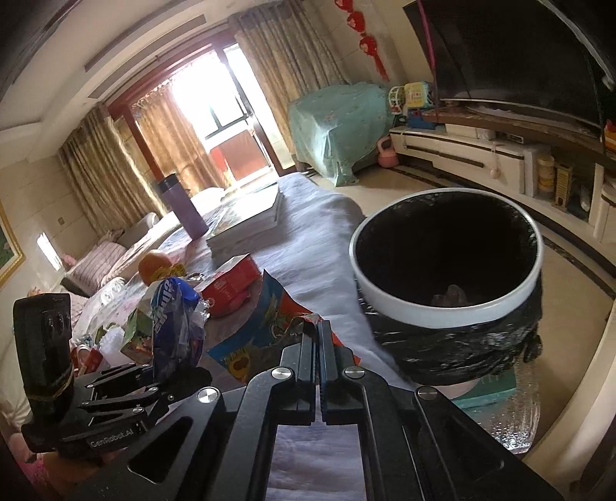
I'd like the distance from the camera to the bin seen at (447,312). Tell me briefly. (Use none if it's out of view.)
In this image, the depth of the bin seen at (447,312) is roughly 12.7 centimetres.
